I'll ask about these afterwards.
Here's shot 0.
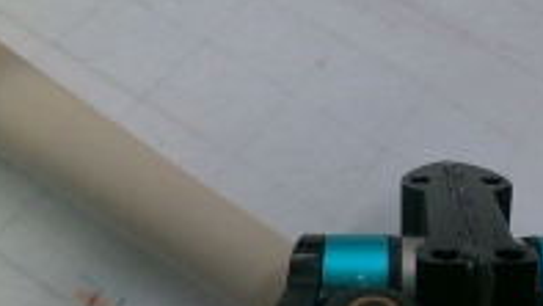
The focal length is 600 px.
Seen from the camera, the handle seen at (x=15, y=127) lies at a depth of 11.0 centimeters.
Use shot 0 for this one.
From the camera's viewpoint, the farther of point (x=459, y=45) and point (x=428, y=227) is point (x=459, y=45).
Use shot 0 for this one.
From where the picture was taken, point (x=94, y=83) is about 13.4 centimeters away.
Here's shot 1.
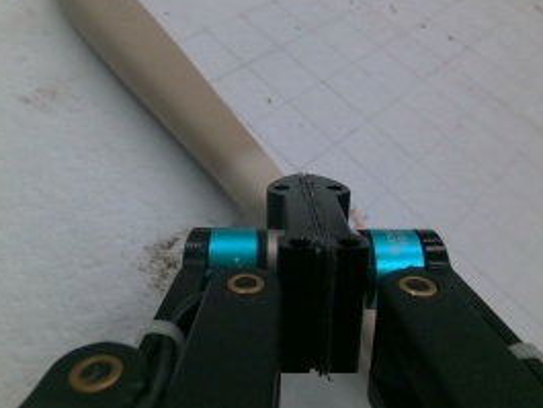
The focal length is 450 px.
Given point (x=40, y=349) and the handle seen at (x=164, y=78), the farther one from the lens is the handle seen at (x=164, y=78).
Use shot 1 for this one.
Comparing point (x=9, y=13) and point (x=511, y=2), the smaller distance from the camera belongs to point (x=9, y=13).
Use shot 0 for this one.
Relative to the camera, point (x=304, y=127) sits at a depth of 12.8 centimeters.
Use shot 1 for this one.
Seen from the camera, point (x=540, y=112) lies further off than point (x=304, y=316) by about 11.5 centimeters.
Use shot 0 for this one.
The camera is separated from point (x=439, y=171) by 9.4 centimeters.
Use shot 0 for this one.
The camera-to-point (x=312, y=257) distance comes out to 7.9 centimeters.
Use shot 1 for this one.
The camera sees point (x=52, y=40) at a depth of 15.7 centimeters.
